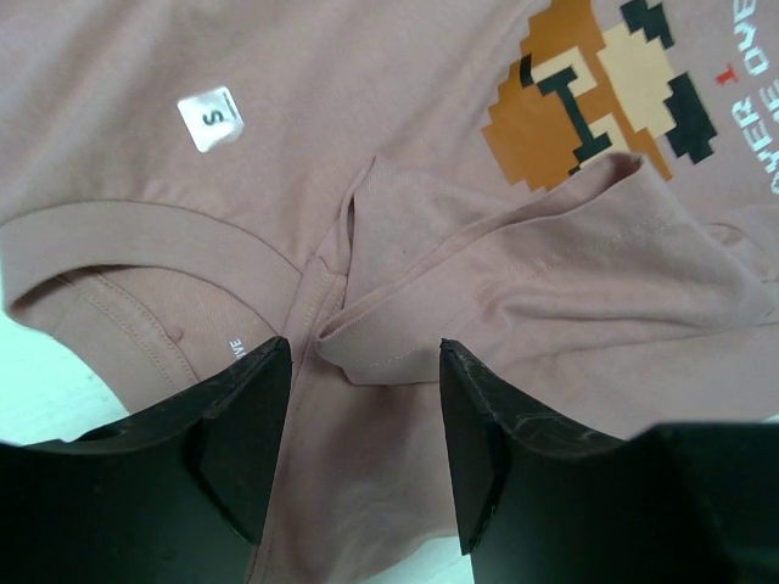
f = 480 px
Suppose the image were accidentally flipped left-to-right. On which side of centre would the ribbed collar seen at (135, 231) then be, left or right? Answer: right
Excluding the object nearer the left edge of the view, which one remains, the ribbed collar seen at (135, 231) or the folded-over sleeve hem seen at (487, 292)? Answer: the folded-over sleeve hem
